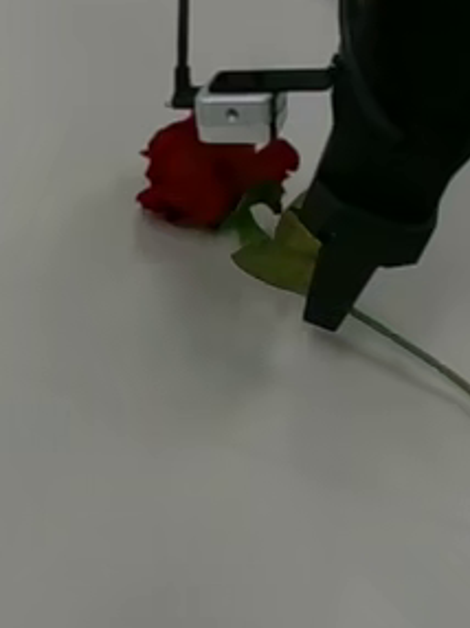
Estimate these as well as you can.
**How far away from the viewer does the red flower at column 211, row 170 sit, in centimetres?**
49.8

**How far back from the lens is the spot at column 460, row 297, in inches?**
22.8

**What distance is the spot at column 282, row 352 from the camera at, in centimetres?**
49.9

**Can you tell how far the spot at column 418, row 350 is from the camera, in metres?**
0.528

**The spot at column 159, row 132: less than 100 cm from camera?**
Yep

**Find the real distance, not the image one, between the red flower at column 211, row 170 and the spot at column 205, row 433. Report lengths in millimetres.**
152

